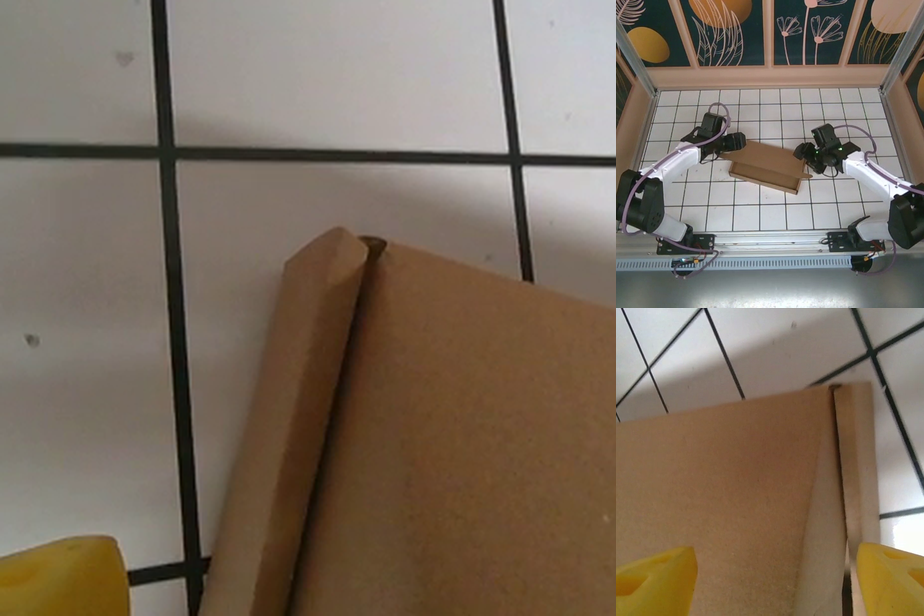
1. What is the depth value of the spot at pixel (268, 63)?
Somewhere near 209 mm.
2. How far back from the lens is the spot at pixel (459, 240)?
219 mm, roughly.
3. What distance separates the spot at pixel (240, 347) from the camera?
199 mm or so.
